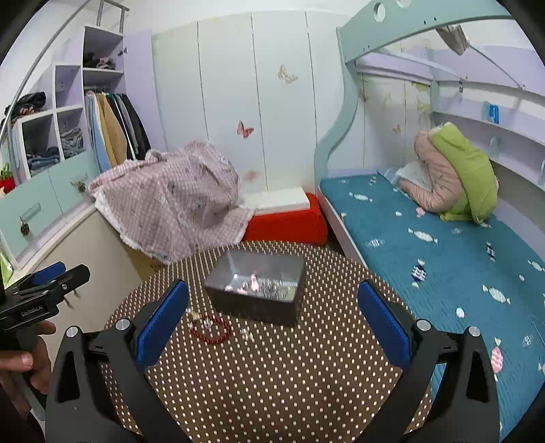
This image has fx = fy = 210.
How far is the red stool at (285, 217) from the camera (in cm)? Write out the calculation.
Actual span ≈ 45.0 cm
Opposite edges: (257, 215), (325, 220)
Span in pixels = √((325 − 257)² + (220 − 215)²) = 68 px
Distance = focal length × actual span ÷ span in pixels = 210 × 45.0 ÷ 68 = 139.0 cm
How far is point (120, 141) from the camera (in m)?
0.961
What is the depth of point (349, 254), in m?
0.984
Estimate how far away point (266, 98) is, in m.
1.292
